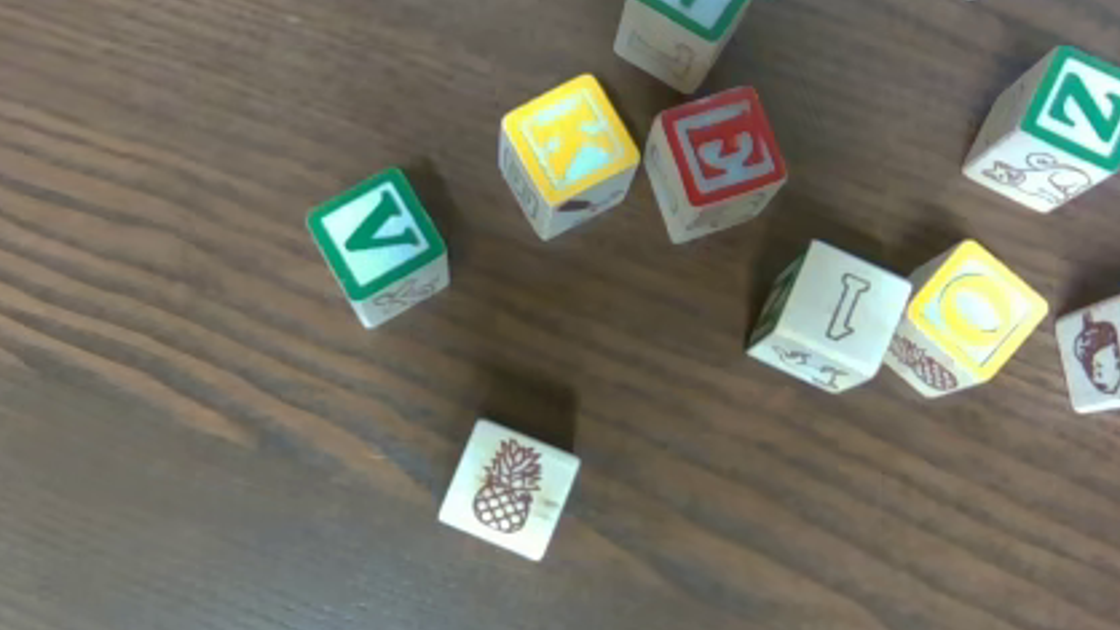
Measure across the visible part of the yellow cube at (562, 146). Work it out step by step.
Real size: about 3.8 cm
Endpoints: (537, 96), (597, 216)
Apparent size = sqrt((597 - 537)^2 + (216 - 96)^2) = 134 px
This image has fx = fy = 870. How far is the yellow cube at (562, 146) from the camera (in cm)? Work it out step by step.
Distance = focal length * real size / apparent size = 870 * 3.8 / 134 = 24.7 cm
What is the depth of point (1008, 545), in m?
0.258
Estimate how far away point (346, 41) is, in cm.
28.0
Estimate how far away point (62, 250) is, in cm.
27.4
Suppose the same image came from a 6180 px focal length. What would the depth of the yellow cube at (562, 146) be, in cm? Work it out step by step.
Distance = focal length * real size / apparent size = 6180 * 3.8 / 134 = 175.3 cm
